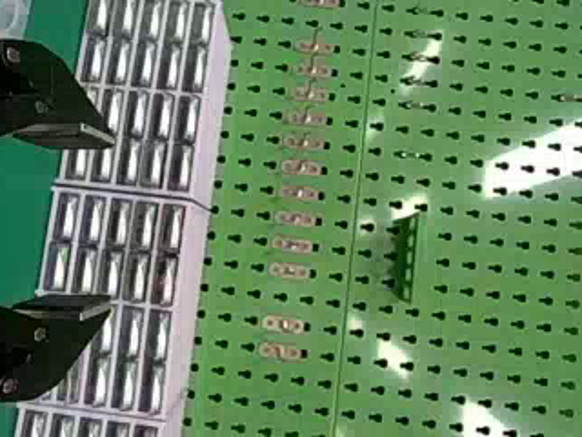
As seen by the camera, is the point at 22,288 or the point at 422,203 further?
the point at 422,203

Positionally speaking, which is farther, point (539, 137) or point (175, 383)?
point (539, 137)

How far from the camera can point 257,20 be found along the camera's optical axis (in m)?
0.798

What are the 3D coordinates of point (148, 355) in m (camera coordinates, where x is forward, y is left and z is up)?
(0.579, 0.215, -0.207)

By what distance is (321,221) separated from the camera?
77.9 centimetres

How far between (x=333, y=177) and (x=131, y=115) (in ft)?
1.244

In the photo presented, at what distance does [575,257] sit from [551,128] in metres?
0.255

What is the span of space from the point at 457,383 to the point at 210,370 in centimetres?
46.3

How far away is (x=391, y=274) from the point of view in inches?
29.66

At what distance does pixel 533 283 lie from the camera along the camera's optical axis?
75.8 cm

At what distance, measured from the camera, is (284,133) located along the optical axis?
2.551 feet

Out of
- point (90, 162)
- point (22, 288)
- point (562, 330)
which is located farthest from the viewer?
point (562, 330)

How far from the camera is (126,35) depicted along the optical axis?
0.625 metres

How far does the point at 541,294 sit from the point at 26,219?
2.927ft

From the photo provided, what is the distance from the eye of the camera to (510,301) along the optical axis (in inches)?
29.67

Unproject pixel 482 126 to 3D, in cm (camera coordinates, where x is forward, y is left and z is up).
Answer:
(78.6, -37.7, 18.1)

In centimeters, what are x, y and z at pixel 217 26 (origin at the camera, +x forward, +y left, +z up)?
(65.5, 12.4, 32.2)

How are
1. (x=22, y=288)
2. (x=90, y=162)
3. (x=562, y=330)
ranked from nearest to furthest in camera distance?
(x=22, y=288), (x=90, y=162), (x=562, y=330)

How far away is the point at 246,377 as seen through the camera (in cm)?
74.6

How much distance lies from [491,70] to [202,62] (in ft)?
1.875

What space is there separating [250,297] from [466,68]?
2.048 feet

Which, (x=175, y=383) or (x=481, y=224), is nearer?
(x=175, y=383)

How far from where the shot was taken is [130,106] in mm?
618
